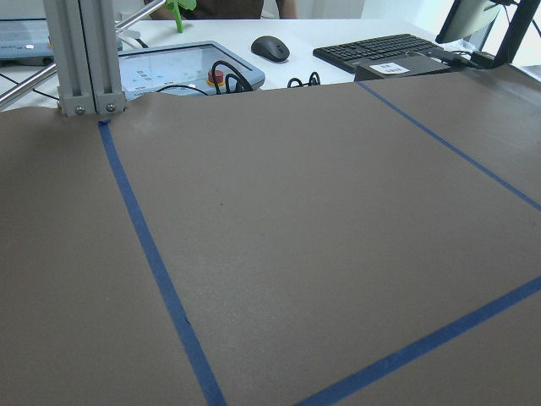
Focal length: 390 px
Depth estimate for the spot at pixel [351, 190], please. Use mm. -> ~393 mm.
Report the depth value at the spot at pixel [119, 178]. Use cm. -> ~35.9 cm.
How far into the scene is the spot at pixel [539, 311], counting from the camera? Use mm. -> ~304 mm.
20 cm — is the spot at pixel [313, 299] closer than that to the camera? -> Nope.
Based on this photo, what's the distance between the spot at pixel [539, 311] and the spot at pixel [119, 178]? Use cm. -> ~36.8 cm.
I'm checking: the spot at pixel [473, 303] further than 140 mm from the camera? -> Yep.
